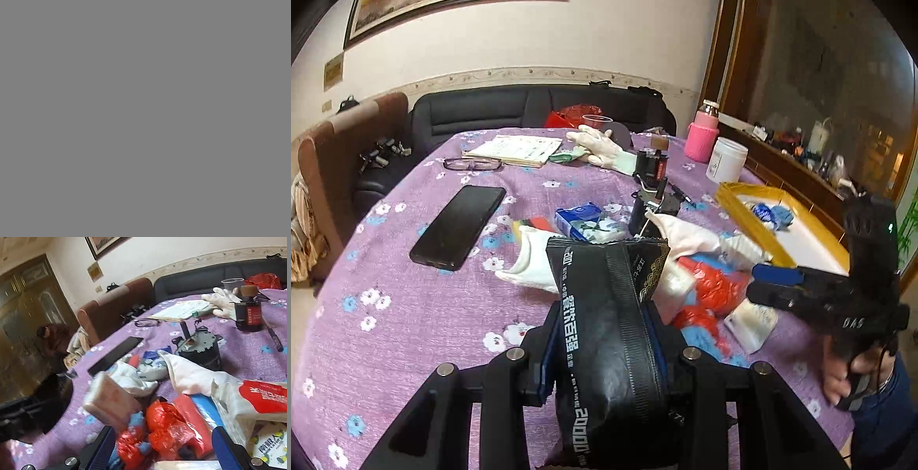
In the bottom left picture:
Checking: how far is the dark ink bottle at (250,312) from my camera right now (metres)? -> about 0.259 m
Determine whether point (45,356) is located at a distance greater than 1.6 m from the camera. (yes/no) -> yes
What's the z-distance of the red bag at (165,427) from the camera (metres)? -> about 0.139 m
Hey, which is nearer the camera, point (99,375) or the red-and-white wipes pack at (272,403)? -> the red-and-white wipes pack at (272,403)
